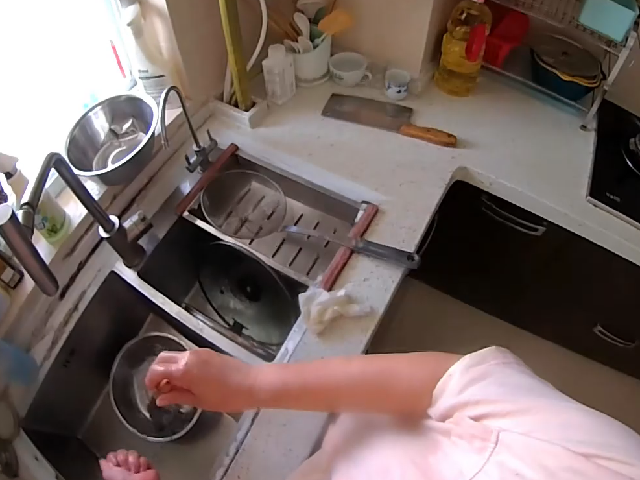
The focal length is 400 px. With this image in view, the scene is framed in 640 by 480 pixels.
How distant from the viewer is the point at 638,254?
686 millimetres

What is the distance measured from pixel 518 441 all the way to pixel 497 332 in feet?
4.071

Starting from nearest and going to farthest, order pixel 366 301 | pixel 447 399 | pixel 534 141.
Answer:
1. pixel 447 399
2. pixel 366 301
3. pixel 534 141

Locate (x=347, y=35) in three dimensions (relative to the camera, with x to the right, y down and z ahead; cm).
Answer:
(5.6, -54.3, 96.2)

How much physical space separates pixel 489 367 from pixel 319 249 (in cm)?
52.8

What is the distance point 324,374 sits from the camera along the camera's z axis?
36.5 centimetres

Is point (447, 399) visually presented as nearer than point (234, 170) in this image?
Yes

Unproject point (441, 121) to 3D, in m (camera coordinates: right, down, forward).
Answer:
(0.279, -0.279, 0.874)

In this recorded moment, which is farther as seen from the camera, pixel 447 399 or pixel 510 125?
pixel 510 125

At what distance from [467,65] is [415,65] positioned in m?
0.125

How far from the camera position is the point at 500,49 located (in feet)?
2.825

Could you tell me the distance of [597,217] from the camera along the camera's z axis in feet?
2.370

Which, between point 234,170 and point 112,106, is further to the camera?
point 234,170

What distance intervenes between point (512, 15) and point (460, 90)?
254 millimetres

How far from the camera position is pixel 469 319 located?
1342 mm

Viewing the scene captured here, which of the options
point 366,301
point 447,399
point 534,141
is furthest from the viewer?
point 534,141

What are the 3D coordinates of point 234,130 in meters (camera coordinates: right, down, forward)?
(-0.200, -0.246, 0.875)

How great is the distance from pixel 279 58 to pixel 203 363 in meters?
0.705

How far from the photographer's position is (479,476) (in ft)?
0.699

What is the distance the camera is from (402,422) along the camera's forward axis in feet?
1.135

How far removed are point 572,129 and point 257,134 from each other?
2.614ft

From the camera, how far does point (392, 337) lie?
138.1 cm

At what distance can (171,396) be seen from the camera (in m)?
0.371
